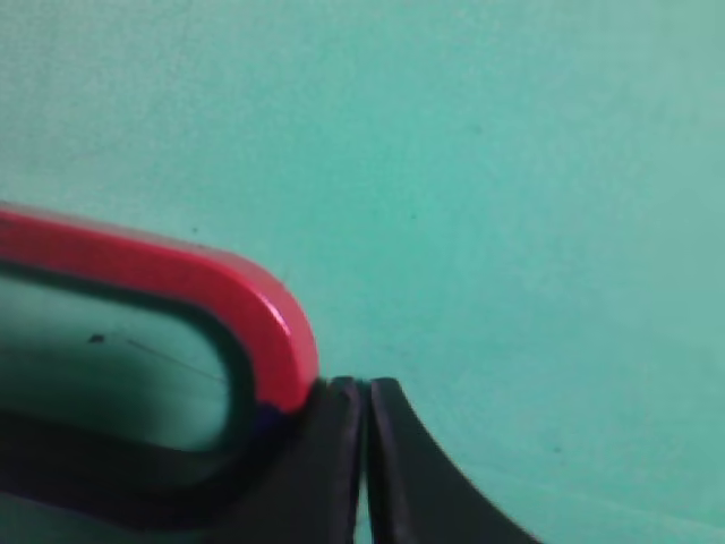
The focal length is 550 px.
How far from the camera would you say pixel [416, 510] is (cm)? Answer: approx. 6.7 centimetres
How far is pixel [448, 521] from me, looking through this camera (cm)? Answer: approx. 6.5 centimetres
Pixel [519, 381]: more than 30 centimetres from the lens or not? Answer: no
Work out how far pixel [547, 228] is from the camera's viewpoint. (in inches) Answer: approx. 4.4 inches
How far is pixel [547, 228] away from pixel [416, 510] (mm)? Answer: approx. 66 millimetres
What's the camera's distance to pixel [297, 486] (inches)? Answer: approx. 2.9 inches
